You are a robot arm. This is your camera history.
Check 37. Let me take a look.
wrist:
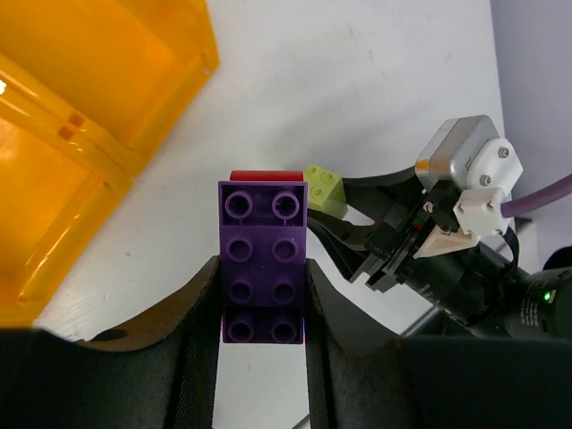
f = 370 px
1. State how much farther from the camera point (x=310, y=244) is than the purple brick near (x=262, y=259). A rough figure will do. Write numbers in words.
twenty-nine centimetres
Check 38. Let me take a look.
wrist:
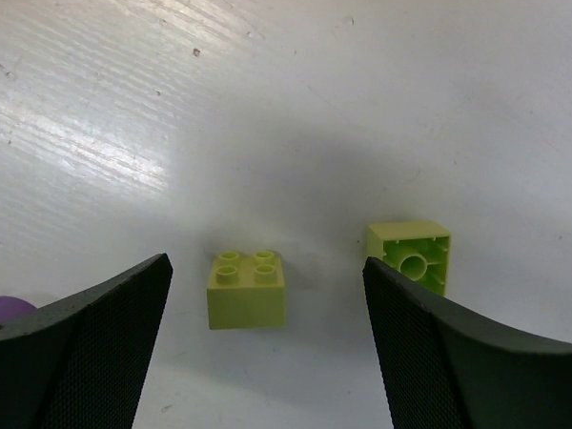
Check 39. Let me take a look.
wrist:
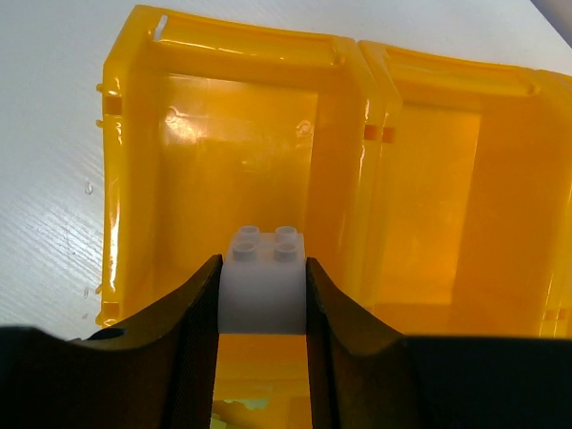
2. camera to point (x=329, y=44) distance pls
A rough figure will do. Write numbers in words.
twenty centimetres
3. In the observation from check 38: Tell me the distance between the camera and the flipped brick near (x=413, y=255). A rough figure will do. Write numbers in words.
sixteen centimetres
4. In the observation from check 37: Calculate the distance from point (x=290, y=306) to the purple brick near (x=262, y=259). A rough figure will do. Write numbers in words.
four centimetres
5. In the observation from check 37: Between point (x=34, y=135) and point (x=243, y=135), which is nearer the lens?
point (x=34, y=135)
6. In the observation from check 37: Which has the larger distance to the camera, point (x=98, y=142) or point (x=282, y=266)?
point (x=98, y=142)
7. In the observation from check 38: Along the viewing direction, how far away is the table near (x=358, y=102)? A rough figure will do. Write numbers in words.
sixteen centimetres
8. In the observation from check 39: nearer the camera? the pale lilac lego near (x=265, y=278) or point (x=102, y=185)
the pale lilac lego near (x=265, y=278)
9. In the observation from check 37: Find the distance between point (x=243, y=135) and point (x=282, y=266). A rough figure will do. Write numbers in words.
twenty-five centimetres
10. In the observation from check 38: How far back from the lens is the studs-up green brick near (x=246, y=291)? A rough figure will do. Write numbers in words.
fifteen centimetres
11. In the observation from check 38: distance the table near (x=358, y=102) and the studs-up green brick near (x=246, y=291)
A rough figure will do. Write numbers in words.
nine centimetres
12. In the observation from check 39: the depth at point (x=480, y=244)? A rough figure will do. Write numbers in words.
twenty-six centimetres
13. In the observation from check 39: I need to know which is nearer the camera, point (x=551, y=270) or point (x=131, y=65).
point (x=131, y=65)
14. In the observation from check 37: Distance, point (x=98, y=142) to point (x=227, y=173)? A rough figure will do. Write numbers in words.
fourteen centimetres
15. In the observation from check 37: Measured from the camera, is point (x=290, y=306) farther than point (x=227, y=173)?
no
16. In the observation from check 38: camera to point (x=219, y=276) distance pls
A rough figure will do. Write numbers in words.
fifteen centimetres
